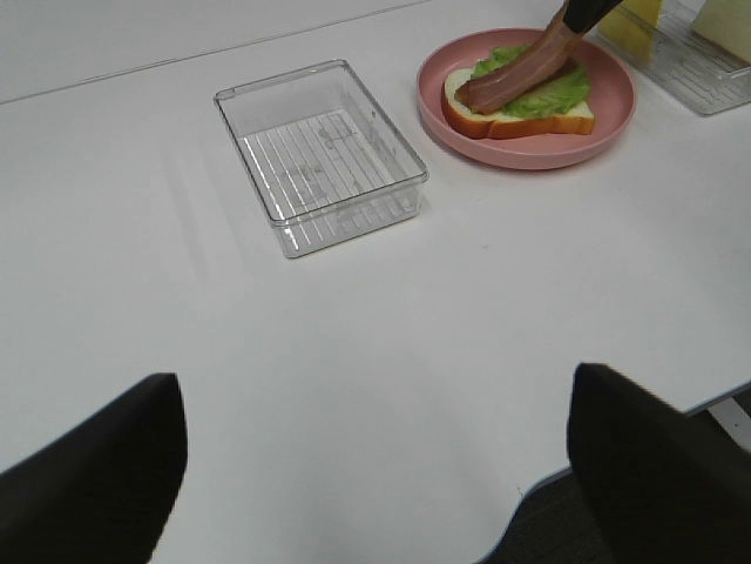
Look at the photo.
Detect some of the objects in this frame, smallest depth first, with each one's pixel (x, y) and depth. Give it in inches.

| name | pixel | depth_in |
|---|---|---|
| clear plastic basket | [326, 166] | 21.3 |
| bread slice | [580, 120] | 21.3 |
| green lettuce leaf | [561, 94] | 21.8 |
| clear plastic basket | [706, 79] | 22.0 |
| pink plate | [611, 99] | 22.3 |
| yellow cheese slice | [633, 35] | 24.3 |

